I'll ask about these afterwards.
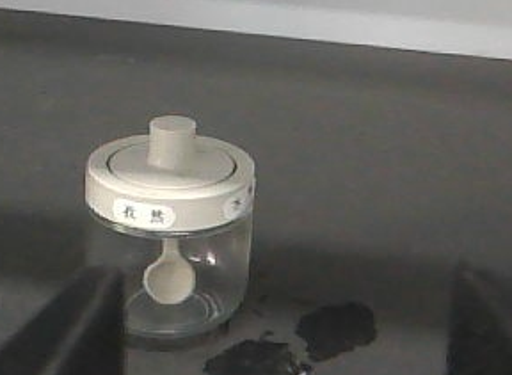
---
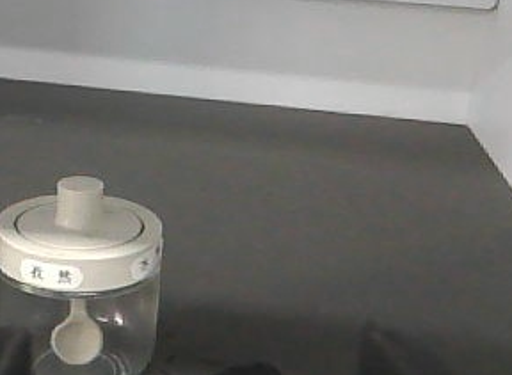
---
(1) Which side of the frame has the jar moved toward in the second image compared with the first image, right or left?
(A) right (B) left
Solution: B
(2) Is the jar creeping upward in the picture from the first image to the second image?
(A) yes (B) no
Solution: B
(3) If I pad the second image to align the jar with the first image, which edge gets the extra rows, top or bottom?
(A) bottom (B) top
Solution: A
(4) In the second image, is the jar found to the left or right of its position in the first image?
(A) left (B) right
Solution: A
